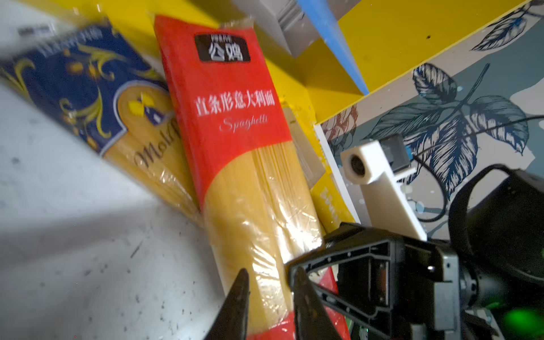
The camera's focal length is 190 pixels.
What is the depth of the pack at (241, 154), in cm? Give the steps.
Actual size ≈ 21.9 cm
Opposite edges: (202, 25), (292, 321)
Size in the image = sqrt((292 - 202)^2 + (321 - 25)^2) = 309 px
Depth = focal length * actual size / size in the image = 190 * 21.9 / 309 = 13.5 cm
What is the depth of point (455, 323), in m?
0.120
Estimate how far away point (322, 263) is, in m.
0.144
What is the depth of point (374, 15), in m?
0.430
